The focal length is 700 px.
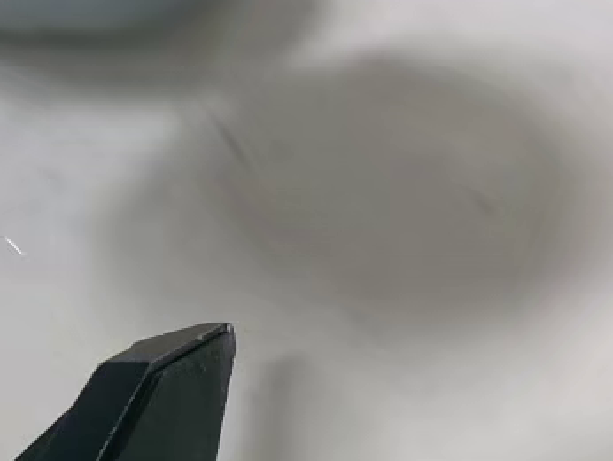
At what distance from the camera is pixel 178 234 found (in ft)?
0.45

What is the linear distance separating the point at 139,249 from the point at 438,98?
0.07m

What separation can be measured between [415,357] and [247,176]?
49mm

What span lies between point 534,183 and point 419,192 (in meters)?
0.03

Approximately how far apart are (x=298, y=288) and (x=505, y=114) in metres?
0.06

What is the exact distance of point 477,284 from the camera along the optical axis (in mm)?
140

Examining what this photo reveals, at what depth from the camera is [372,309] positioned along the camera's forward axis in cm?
13.6

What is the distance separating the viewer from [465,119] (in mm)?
149

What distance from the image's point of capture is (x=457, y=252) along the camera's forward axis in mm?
142

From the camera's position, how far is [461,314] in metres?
0.14

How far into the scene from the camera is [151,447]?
0.239ft

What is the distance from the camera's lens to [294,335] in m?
0.13

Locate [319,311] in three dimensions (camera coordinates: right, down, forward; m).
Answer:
(0.003, 0.015, 0.135)

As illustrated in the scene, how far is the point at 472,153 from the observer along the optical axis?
148 mm

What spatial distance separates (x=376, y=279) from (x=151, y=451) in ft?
0.24

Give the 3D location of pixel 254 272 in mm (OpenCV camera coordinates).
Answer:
(-10, 8, 135)

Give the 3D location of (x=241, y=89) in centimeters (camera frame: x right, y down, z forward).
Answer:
(-1.2, -2.8, 14.3)

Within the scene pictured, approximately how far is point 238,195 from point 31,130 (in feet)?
0.13
